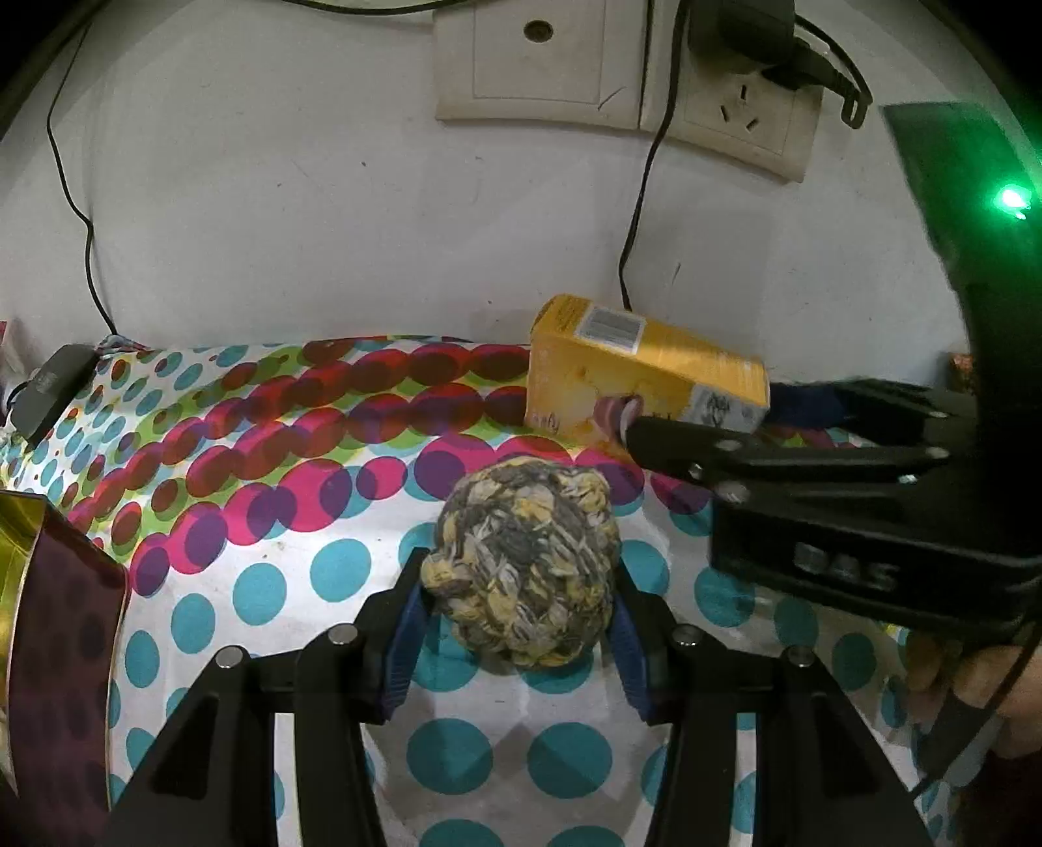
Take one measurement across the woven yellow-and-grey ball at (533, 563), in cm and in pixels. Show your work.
True size ~ 4.3 cm
Opposite edges: (435, 544), (611, 578)
Size in pixels = sqrt((611 - 435)**2 + (578 - 544)**2) = 179 px
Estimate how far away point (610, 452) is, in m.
0.16
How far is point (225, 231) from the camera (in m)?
0.16
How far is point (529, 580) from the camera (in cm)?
8.0
